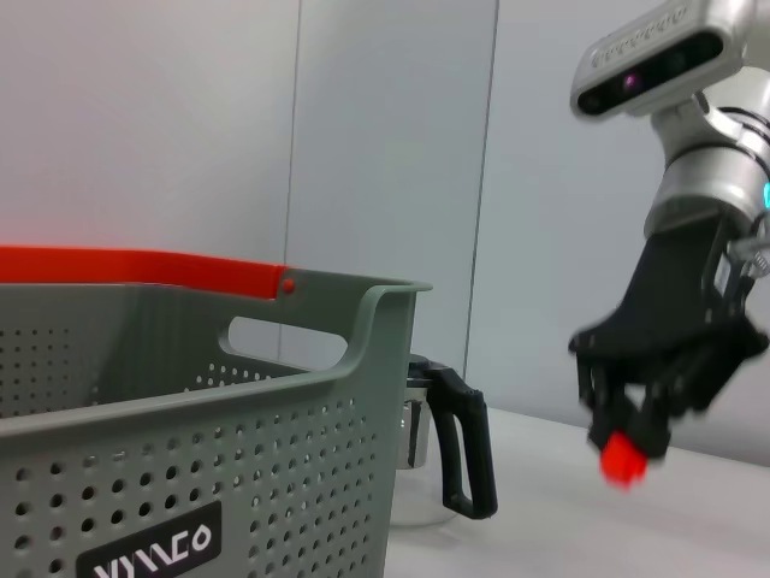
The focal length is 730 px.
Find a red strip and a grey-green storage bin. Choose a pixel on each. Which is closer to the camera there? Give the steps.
Red strip: pixel (22, 264), depth ≈ 45.8 cm
Grey-green storage bin: pixel (164, 454), depth ≈ 25.1 cm
Comparison: 25.1 < 45.8
Closer: grey-green storage bin
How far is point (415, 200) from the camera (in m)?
0.84
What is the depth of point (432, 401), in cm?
54.7
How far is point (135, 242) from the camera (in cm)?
53.7
